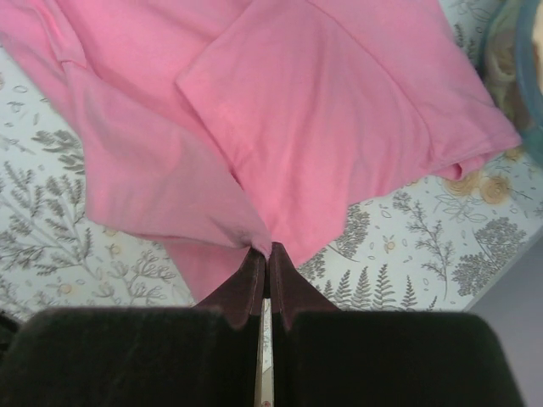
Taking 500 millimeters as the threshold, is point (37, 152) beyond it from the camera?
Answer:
no
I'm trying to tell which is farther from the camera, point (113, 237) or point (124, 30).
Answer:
point (113, 237)
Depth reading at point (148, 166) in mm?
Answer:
238 millimeters
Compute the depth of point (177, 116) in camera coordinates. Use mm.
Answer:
255 millimeters
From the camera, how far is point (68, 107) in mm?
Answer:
236 millimeters
